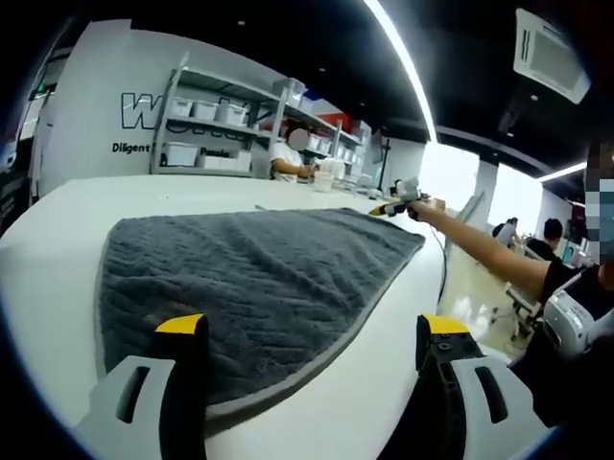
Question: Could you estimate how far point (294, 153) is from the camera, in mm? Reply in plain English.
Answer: Point (294, 153) lies at roughly 1870 mm from the camera.

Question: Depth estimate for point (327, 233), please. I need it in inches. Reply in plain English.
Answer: From where the picture was taken, point (327, 233) is about 15.7 in away.

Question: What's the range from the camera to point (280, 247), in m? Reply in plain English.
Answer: The camera is separated from point (280, 247) by 0.282 m.

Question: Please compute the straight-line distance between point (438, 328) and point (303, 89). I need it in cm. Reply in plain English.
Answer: The straight-line distance between point (438, 328) and point (303, 89) is 340.5 cm.

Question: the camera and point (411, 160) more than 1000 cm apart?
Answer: No

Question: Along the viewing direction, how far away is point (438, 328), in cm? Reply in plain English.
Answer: Point (438, 328) sits 8.4 cm from the camera.

